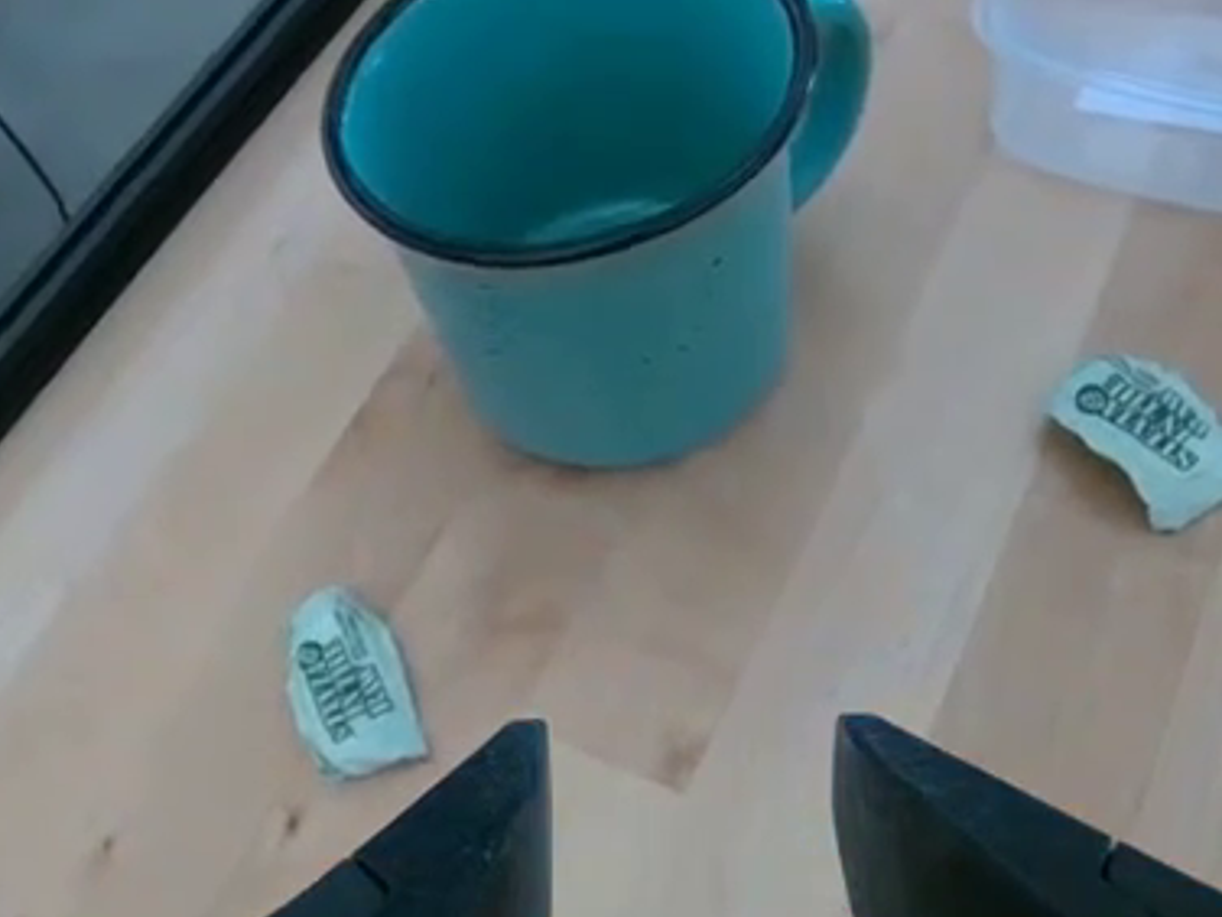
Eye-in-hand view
[request] If the centre marker had to be moved to sit on the pale green Stevia packet near <1132, 408>, should the marker go right or left?
[reply] right
[request] Discarding the one that sits lower in the picture, which of the teal mug or the pale green Stevia packet near <1132, 408> is kept?
[reply] the teal mug
[request] If the pale green Stevia packet near <1132, 408> and the teal mug were swept leftward together in the camera's view, which of the pale green Stevia packet near <1132, 408> or the teal mug would be at the back, liable to be bumped from behind?
[reply] the pale green Stevia packet
